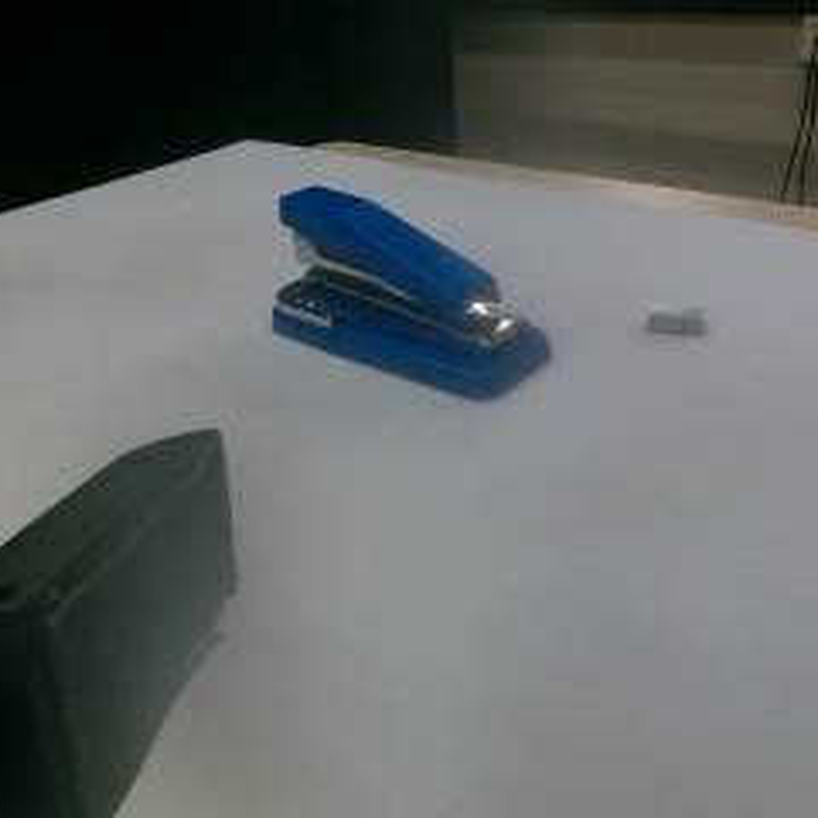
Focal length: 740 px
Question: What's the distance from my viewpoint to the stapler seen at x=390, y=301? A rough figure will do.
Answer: 32 centimeters

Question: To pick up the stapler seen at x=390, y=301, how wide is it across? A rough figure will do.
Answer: 6 centimeters

